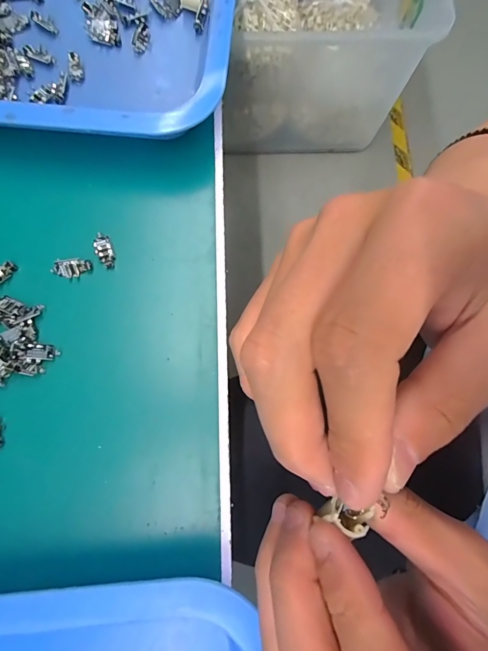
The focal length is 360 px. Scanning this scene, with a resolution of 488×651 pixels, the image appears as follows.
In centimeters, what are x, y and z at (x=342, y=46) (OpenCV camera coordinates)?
(22.1, -62.5, 80.4)

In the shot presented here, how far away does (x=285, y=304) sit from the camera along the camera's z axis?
0.095 metres

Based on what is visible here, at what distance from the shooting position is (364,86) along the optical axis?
924 mm

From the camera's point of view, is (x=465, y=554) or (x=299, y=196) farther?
(x=299, y=196)

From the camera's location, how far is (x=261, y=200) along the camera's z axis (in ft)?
3.652

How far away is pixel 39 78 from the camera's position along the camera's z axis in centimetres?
28.4

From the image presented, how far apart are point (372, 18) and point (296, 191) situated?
1.748 feet

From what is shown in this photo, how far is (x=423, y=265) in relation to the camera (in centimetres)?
8.3

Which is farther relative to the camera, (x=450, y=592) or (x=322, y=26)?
(x=322, y=26)

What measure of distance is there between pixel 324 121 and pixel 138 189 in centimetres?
95.3

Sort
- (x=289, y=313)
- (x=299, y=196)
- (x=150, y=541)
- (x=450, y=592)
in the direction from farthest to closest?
(x=299, y=196)
(x=150, y=541)
(x=450, y=592)
(x=289, y=313)

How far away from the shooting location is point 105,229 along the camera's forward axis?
0.260 meters

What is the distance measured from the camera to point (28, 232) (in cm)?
25.7

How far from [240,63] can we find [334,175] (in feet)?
1.489

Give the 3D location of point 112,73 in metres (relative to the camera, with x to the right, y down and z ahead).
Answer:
(-0.106, -0.202, 0.288)

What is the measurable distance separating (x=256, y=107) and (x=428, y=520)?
1.062 m

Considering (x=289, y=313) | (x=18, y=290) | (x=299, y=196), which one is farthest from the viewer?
(x=299, y=196)

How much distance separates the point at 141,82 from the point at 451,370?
31.2 cm

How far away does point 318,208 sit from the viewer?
1134 millimetres

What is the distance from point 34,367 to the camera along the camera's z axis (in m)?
0.231

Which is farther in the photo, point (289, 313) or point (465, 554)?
point (465, 554)

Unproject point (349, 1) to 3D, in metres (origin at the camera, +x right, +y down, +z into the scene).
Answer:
(0.307, -0.943, 1.042)

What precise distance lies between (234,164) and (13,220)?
0.917 meters
